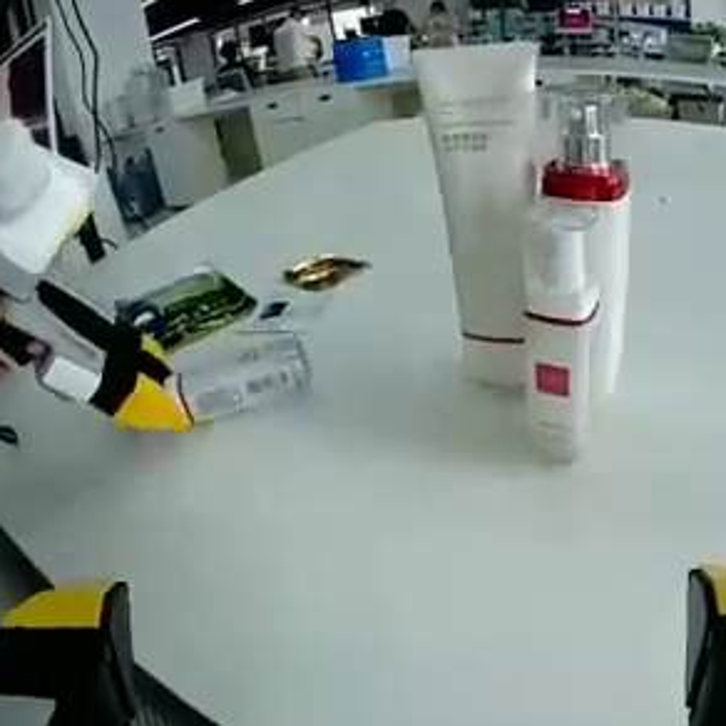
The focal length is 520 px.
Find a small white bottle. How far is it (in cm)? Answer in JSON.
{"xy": [558, 292], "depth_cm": 19.7}
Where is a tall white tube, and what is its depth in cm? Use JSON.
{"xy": [476, 90], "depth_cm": 22.0}
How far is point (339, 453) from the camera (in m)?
0.274
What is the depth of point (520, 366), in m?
0.289
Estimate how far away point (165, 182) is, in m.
3.535
